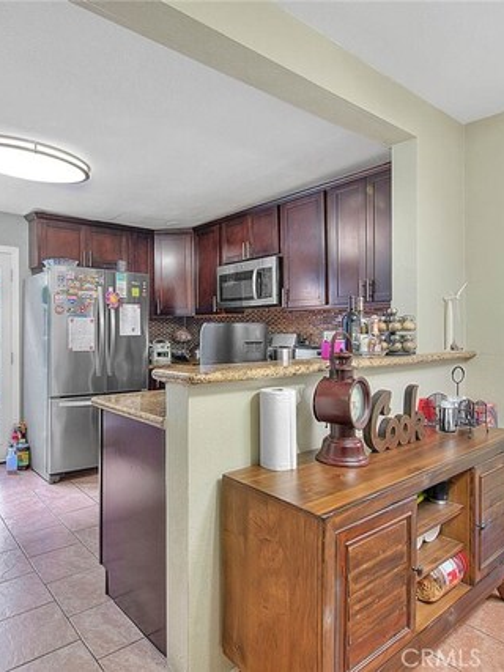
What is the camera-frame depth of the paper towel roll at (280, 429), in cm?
150.2
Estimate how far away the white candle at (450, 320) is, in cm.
244.5
